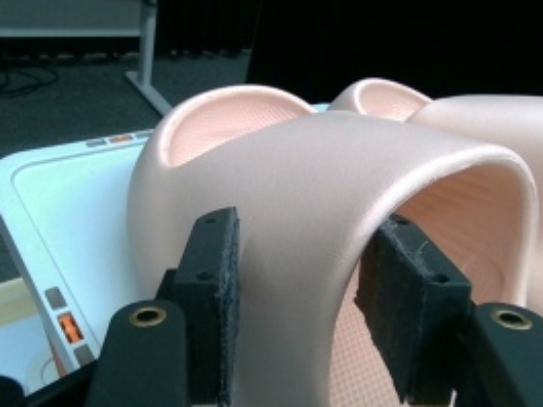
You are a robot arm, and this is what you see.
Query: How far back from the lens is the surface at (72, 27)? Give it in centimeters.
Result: 174 cm
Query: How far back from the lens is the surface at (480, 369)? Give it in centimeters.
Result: 6 cm
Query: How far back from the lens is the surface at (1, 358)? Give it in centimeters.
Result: 29 cm
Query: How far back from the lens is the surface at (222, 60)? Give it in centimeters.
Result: 262 cm
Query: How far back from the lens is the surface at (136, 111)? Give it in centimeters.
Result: 190 cm
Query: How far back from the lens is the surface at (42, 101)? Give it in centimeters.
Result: 178 cm
